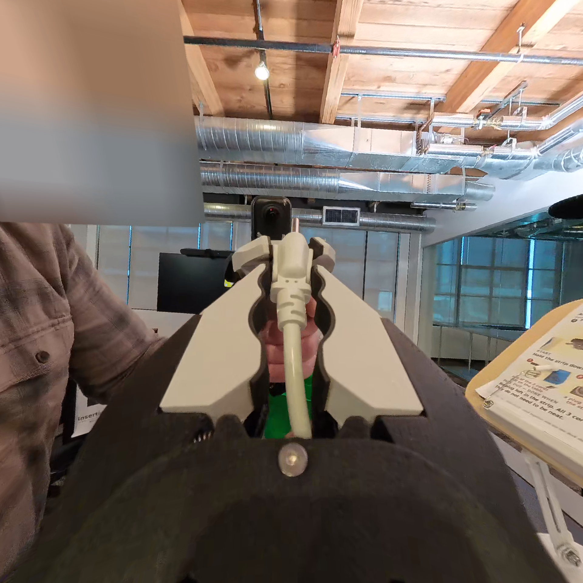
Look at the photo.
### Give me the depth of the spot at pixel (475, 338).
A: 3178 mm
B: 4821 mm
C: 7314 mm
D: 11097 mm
B: 4821 mm

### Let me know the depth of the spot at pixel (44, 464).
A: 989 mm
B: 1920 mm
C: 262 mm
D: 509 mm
C: 262 mm

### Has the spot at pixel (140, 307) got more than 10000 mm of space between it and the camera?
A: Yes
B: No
B: No

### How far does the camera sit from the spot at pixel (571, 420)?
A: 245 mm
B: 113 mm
A: 245 mm

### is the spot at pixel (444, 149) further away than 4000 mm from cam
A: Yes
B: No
B: No

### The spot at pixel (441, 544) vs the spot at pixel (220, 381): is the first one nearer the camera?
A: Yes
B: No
A: Yes

